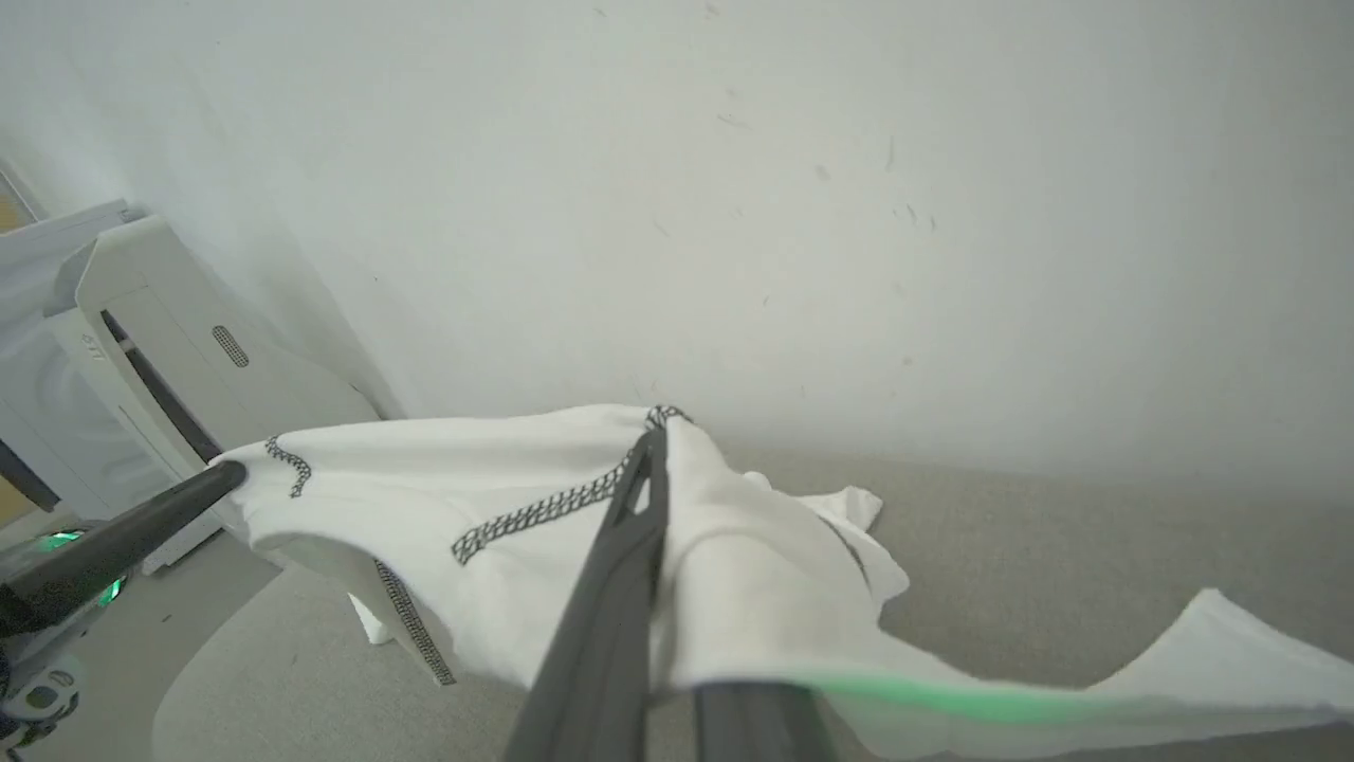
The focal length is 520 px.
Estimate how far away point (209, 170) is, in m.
1.011
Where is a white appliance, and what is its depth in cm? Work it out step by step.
Position in the image: (204, 389)
Edges: (134, 438), (241, 316)
Apparent size = √((241 − 134)² + (438 − 316)²) = 162 px
Actual size ≈ 29.0 cm
Depth = focal length × actual size / apparent size = 520 × 29.0 / 162 = 93.1 cm
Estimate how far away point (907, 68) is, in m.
0.421
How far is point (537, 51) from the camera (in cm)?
55.8
